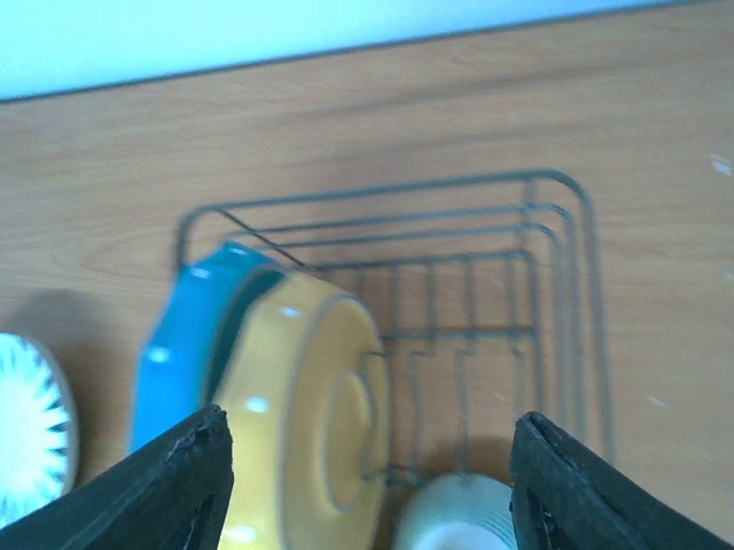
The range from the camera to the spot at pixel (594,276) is 32.5 cm.
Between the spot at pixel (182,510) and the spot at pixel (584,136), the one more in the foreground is the spot at pixel (182,510).
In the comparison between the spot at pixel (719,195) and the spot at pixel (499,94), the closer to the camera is the spot at pixel (719,195).
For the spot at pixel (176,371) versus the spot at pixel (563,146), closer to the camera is the spot at pixel (176,371).
